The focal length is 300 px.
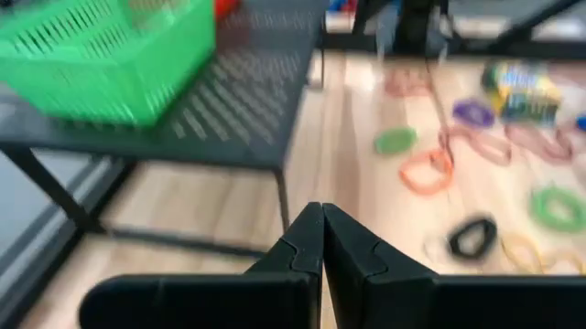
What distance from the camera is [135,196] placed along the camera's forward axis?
33.7 centimetres

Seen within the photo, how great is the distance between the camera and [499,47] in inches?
20.03

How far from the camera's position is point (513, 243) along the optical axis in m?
0.283

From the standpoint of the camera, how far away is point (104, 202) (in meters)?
0.325

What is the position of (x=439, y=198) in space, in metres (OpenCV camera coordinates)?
(0.158, 0.035, 0.323)

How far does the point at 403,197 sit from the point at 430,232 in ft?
0.155

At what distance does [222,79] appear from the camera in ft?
0.797

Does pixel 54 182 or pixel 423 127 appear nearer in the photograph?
pixel 54 182

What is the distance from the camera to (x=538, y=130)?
39.5 centimetres

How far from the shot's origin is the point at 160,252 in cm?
28.8

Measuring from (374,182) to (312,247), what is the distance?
0.931 feet

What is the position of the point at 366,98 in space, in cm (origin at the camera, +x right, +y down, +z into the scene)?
(11.0, -10.6, 45.6)

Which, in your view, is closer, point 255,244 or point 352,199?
point 255,244

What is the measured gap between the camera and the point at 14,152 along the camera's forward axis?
21.9cm

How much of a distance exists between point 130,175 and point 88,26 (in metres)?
0.169

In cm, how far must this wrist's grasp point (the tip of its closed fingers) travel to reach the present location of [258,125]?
10.9

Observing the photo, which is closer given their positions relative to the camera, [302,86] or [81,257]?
[302,86]

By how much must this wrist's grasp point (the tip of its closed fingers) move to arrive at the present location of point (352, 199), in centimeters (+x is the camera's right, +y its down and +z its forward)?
(5.2, 1.7, 21.6)

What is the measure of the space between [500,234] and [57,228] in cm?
43.9

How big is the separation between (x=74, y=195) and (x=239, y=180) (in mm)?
175

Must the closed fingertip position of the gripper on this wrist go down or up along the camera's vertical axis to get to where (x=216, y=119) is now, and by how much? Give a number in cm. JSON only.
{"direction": "up", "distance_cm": 5.3}

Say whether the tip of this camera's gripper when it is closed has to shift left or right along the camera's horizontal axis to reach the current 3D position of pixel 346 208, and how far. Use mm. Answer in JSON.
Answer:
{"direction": "right", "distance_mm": 45}

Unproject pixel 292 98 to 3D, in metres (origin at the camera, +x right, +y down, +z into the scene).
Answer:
(-0.002, -0.052, 0.222)

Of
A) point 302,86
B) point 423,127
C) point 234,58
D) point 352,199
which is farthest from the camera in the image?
point 423,127

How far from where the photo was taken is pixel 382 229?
29.8 cm

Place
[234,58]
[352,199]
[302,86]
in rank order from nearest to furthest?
[302,86] < [234,58] < [352,199]

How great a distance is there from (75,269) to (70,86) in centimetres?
19.1
